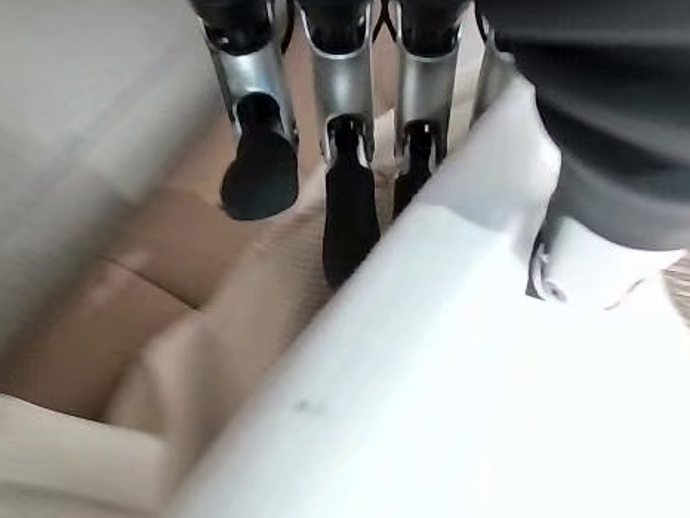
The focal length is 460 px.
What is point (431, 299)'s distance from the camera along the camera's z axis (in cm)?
13.5

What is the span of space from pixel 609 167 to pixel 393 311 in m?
0.065

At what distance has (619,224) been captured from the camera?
0.355 feet

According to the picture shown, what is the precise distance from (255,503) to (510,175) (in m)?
0.119

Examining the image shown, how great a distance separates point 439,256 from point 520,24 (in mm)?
72

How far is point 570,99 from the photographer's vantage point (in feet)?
0.295

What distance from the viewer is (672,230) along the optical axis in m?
0.102

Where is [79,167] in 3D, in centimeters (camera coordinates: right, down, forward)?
(-36.3, -12.5, 64.7)

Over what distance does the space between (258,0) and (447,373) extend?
122mm

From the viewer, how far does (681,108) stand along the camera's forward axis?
0.077 metres

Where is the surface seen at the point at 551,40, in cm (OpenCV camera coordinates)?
(3.8, -4.0, 8.4)

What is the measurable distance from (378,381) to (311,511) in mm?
42

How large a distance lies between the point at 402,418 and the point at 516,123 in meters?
0.101

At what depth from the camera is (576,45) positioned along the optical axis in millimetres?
84

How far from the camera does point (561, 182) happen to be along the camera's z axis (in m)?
0.118

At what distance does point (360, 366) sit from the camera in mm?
124

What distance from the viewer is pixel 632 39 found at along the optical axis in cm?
7.2

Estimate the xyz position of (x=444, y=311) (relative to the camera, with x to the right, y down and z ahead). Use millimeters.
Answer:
(29, 15, 134)
